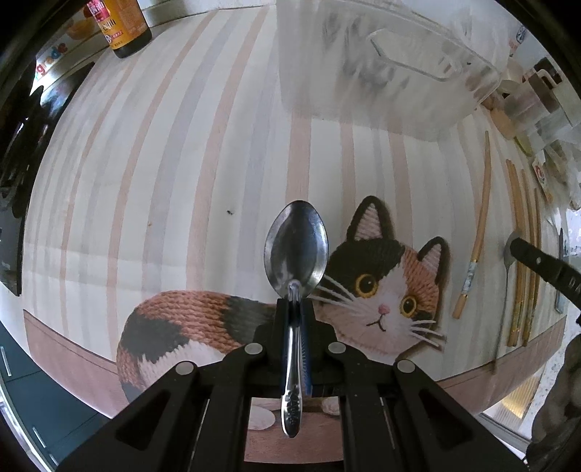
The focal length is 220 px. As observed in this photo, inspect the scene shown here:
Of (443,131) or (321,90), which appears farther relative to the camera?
(443,131)

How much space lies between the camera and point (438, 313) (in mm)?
143

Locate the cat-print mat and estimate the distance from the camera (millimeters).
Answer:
[381,283], 142 millimeters

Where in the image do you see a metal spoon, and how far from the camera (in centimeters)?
(296, 247), 11.7 centimeters

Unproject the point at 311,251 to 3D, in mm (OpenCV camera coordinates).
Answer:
(10, 3, 116)

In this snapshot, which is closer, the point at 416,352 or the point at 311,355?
the point at 311,355

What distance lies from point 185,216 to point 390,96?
6.55 inches

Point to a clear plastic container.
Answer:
(384,61)

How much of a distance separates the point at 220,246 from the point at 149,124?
0.135 meters

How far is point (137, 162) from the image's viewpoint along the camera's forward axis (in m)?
0.143

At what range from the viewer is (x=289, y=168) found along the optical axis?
0.489 feet

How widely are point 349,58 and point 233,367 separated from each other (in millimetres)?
157

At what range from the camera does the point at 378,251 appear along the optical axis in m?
0.146

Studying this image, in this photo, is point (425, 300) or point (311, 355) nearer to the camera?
point (311, 355)

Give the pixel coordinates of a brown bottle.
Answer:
(123, 25)

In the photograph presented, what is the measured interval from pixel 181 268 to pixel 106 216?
0.286ft

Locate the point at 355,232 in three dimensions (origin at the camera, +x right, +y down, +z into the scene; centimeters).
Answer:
(4.3, -0.8, 14.7)

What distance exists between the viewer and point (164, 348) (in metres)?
0.126

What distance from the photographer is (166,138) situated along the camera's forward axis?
14.6 cm

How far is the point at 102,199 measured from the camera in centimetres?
13.7

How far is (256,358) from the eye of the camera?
70 mm
